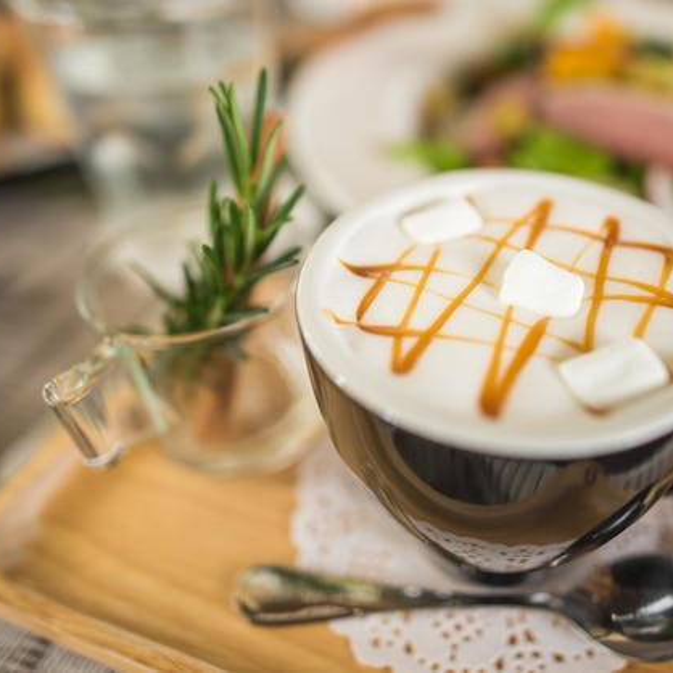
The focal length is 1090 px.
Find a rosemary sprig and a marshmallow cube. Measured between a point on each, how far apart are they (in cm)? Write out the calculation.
Rosemary sprig: pixel (234, 226), depth: about 25.2 cm
Marshmallow cube: pixel (614, 374), depth: about 20.7 cm
Gap in the image plane: about 8.9 cm
Depth gap = 25.2 - 20.7 = 4.5 cm
Total distance = sqrt(gap in the image plane^2 + depth gap^2) = sqrt(8.9^2 + 4.5^2) = 10.0 cm
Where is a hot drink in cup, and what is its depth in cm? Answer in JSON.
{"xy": [545, 367], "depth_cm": 21.2}
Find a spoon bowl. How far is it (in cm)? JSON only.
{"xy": [593, 602], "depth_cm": 25.2}
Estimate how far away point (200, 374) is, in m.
0.278
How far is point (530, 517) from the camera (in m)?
0.216
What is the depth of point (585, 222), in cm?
24.7
